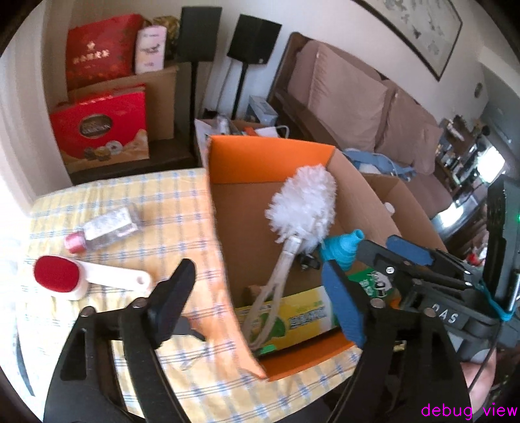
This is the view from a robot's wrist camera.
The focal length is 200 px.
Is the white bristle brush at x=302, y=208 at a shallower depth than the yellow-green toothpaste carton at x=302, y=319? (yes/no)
no
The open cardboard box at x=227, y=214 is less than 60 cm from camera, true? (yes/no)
yes
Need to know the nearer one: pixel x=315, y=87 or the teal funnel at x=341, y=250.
The teal funnel at x=341, y=250 is nearer the lens.
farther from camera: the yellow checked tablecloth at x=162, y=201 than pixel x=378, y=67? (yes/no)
no
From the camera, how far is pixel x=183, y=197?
I'd estimate 30.5 cm.
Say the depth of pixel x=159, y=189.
It's about 30.0 cm away.
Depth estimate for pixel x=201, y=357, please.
Maybe 17.4 cm.
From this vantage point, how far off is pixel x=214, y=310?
It's about 21.4 cm away.
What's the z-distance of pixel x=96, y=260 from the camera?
Roughly 20.1 cm from the viewpoint.
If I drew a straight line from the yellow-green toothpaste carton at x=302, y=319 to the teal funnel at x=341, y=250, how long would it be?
They're about 12.4 cm apart.
